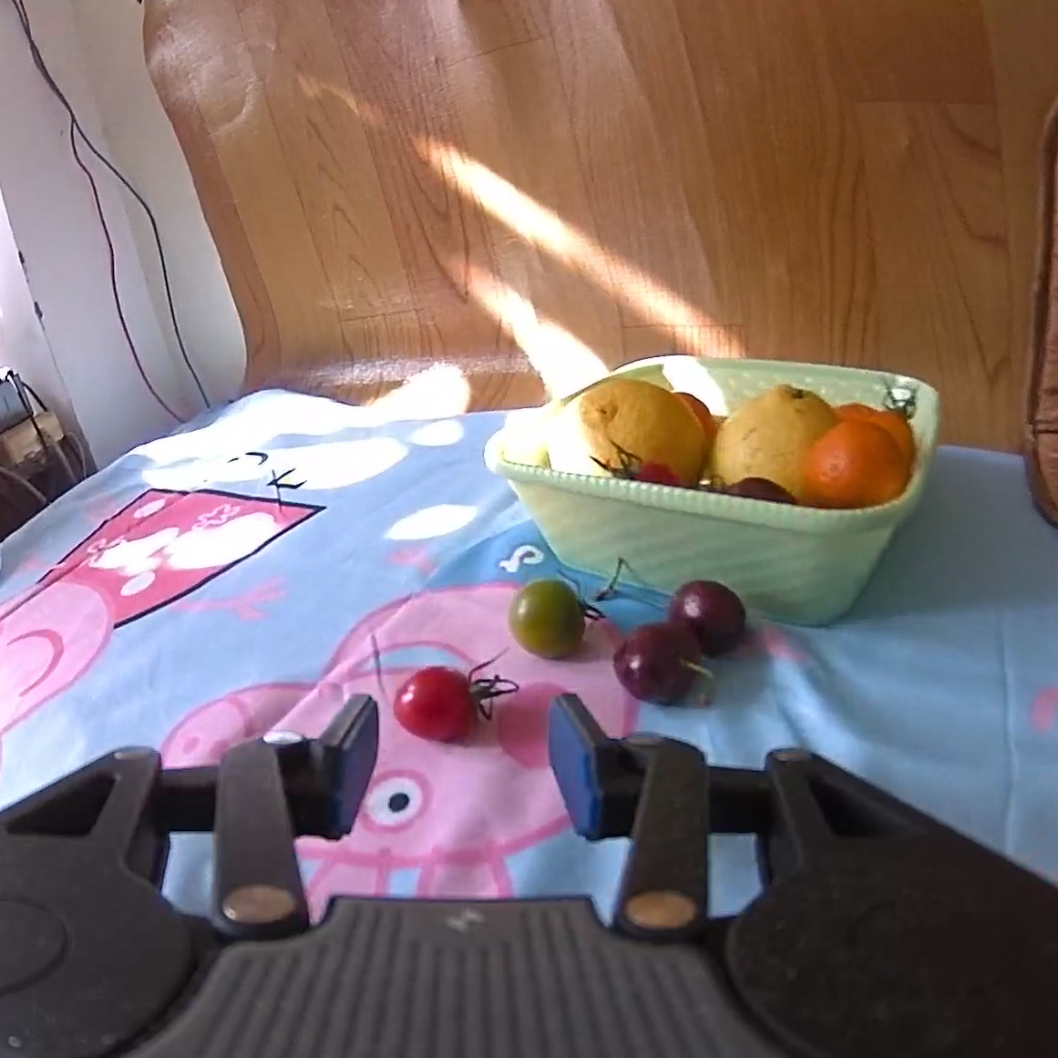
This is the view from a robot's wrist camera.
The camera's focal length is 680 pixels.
What's the green tomato at x=548, y=616's width? I need it in centimetres. Return JSON.

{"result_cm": 3}

Estimate depth: the green tomato at x=548, y=616. I need it in centimetres. Return JSON.

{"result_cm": 23}

How far back from the lens is the red cherry tomato at x=436, y=703? I need it in centimetres. Return JSON.

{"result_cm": 21}

